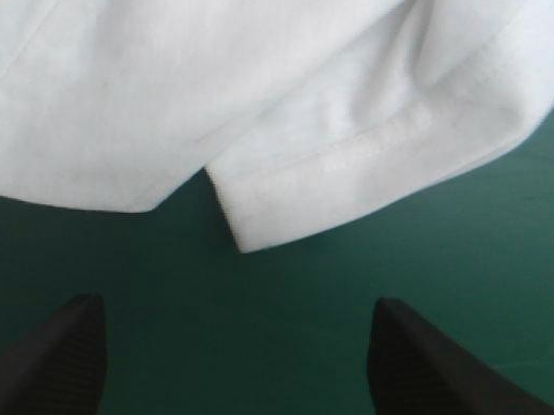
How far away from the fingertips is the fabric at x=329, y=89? 0.066 meters
